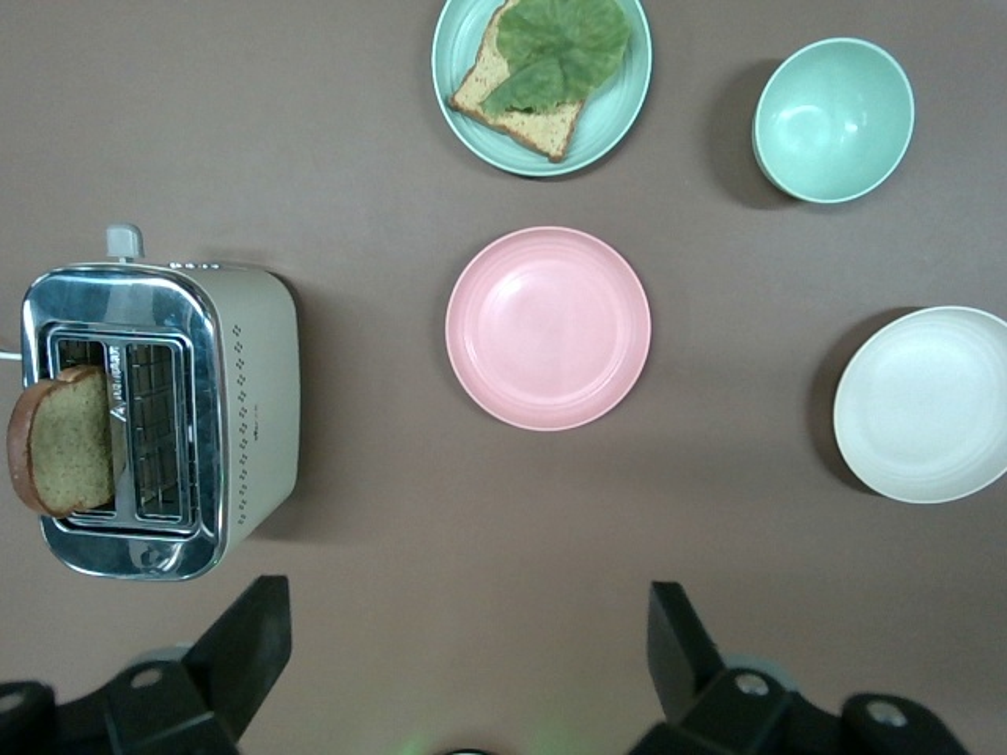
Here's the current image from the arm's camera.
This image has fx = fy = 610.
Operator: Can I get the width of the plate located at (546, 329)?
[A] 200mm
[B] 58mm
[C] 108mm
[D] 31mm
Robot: [A]
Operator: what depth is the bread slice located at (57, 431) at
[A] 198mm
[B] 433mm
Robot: [B]
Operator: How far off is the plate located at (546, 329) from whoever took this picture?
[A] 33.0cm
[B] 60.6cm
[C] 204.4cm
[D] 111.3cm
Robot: [B]
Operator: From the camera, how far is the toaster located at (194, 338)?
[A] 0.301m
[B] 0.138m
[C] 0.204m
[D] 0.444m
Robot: [D]
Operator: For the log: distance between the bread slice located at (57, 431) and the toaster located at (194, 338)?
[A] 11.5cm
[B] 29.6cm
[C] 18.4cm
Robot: [A]
